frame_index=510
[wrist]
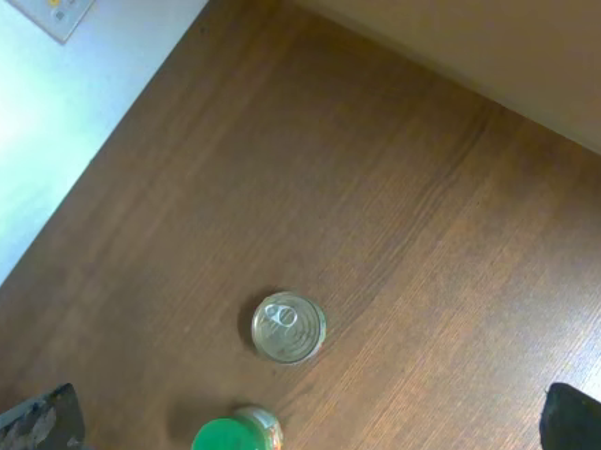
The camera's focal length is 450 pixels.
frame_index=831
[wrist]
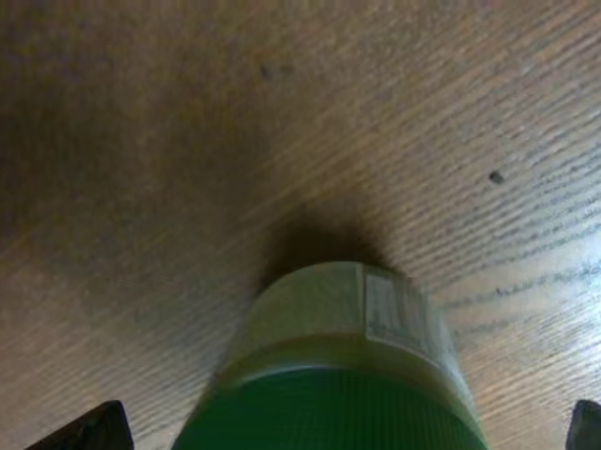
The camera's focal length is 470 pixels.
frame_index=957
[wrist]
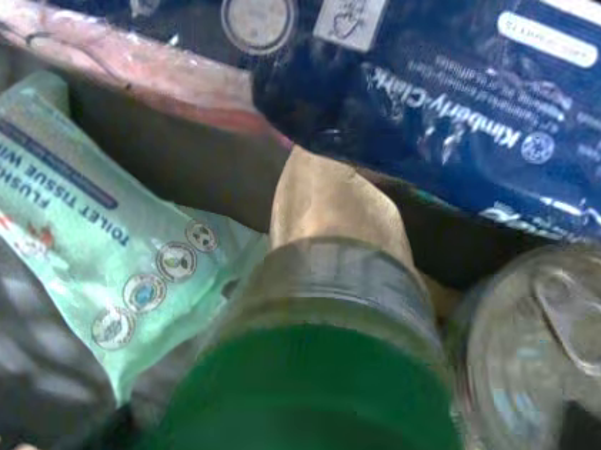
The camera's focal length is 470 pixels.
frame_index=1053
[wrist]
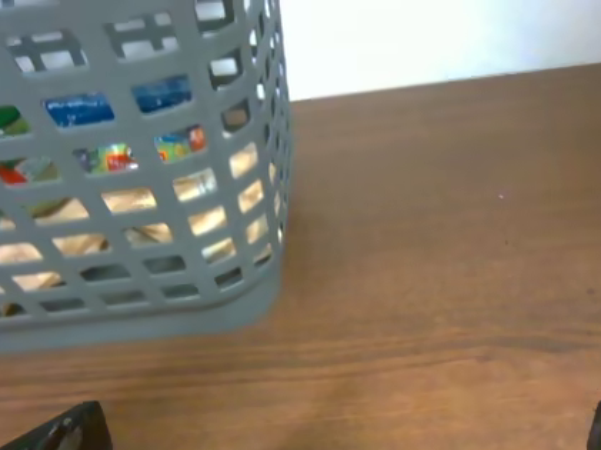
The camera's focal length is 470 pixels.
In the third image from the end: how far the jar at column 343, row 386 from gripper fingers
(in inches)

My estimate: 0.8 inches.

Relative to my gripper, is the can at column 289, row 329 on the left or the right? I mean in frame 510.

Looks like left.

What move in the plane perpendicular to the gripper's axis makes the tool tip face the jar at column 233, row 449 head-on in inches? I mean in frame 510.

Shift it 3.0 inches left and 10.4 inches down.

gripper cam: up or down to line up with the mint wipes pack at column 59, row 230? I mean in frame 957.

In the picture, up.

